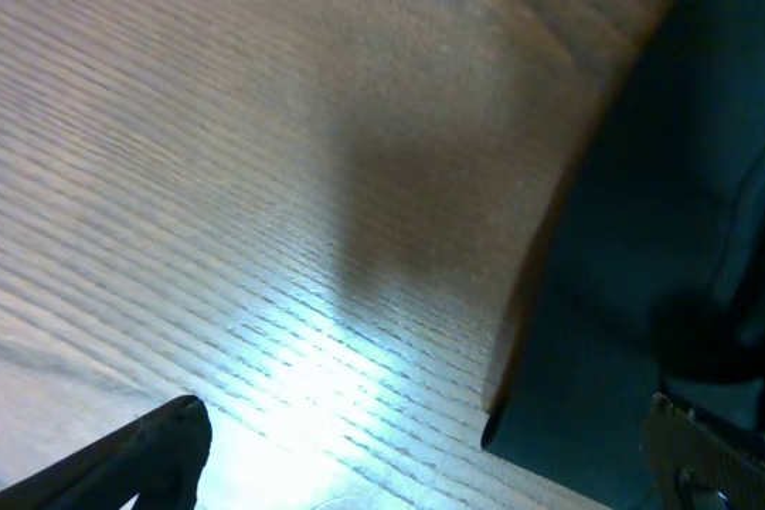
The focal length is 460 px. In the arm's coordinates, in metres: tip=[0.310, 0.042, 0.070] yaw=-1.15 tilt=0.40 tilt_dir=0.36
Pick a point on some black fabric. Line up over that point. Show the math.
Black fabric: pixel (699, 248)
Where the gripper would land: (418, 331)
Offset right in the image ≈ 0.101 m
Offset up in the image ≈ 0.033 m
Image right, in the arm's axes = (cos(yaw), sin(yaw)) = (cos(-1.15), sin(-1.15)) = (0.408, -0.913)
Image up, in the arm's axes = (-sin(yaw), cos(yaw)) = (0.913, 0.408)
Move = offset right × image right + offset up × image up = 0.101 × (0.408, -0.913) + 0.033 × (0.913, 0.408) = (0.071, -0.079) m
New position = tip + move = (0.310, 0.042) + (0.071, -0.079) = (0.381, -0.037) m
Distance to move = √(0.071² + (-0.079)²) = 0.106 m
Lined up before moving (within 0.02 m)? 0.106 ≥ 0.02, so no
